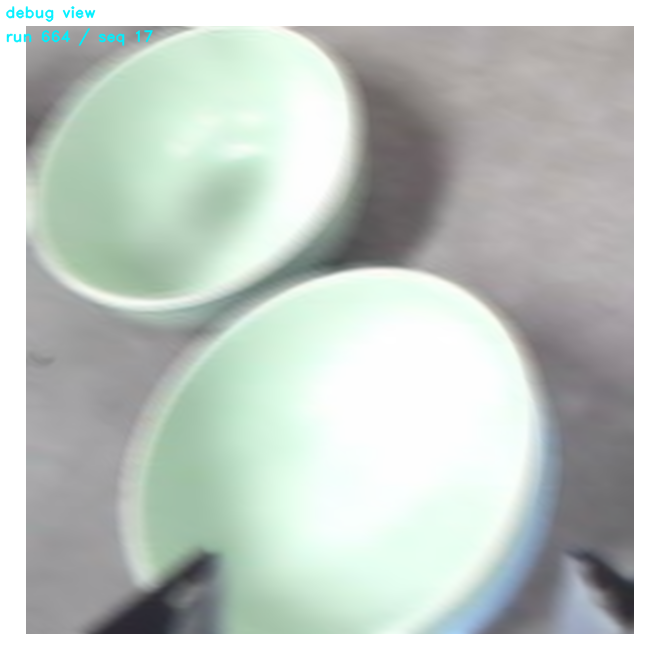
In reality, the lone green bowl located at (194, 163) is 136 mm wide.
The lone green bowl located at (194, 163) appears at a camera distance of 502 mm.
